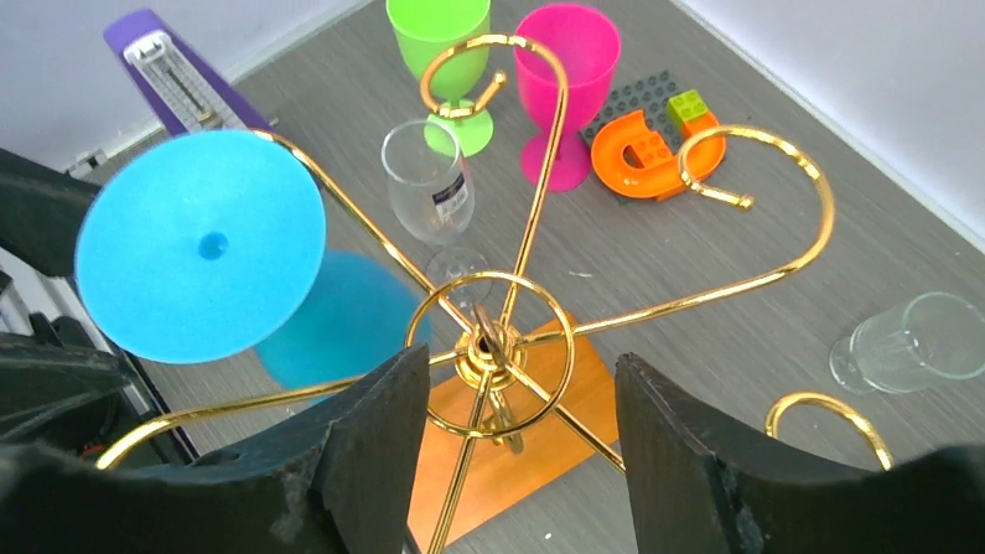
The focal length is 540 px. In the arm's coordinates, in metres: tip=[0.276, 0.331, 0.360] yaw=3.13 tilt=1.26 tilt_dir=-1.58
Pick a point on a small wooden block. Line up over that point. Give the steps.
Small wooden block: at (504, 476)
Spot straight below the gripper: (520, 459)
Error right in the image ≈ -0.013 m
Error up in the image ≈ -0.013 m
Image right, in the arm's axes = (cos(yaw), sin(yaw)) = (cos(3.13), sin(3.13)) = (-1.000, 0.012)
Image up, in the arm's axes = (-sin(yaw), cos(yaw)) = (-0.012, -1.000)
Move = error right · image right + error up · image up = -0.013 · (-1.000, 0.012) + (-0.013) · (-0.012, -1.000) = (0.013, 0.013) m
Goal = tip + move = (0.276, 0.331) + (0.013, 0.013) = (0.289, 0.344) m
Length of the move = √(0.013² + 0.013²) = 0.018 m
Lined up to begin with (within 0.02 m)? 0.018 < 0.02, so yes
